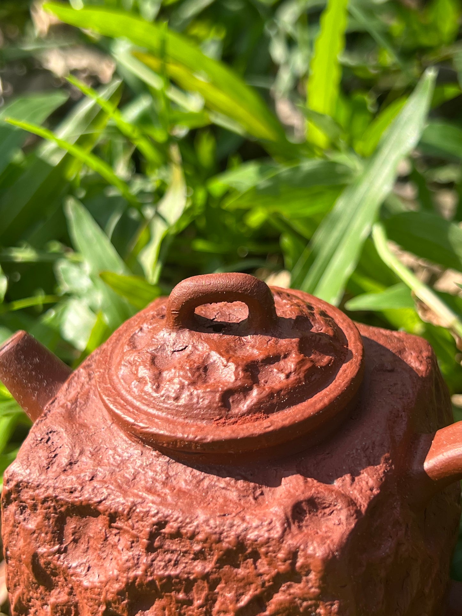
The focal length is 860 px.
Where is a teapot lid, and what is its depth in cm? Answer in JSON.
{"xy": [230, 368], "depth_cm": 18.2}
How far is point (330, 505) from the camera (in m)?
0.177
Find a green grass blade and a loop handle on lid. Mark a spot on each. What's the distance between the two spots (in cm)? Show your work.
Green grass blade: pixel (185, 62), depth: about 34.6 cm
Loop handle on lid: pixel (222, 293), depth: about 18.2 cm
Difference across the image: about 9.7 cm
Depth difference = 34.6 - 18.2 = 16.4 cm
Distance = sqrt(difference across the image^2 + depth difference^2) = sqrt(9.7^2 + 16.4^2) = 19.1 cm
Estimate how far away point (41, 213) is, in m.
0.354
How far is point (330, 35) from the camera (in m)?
0.344
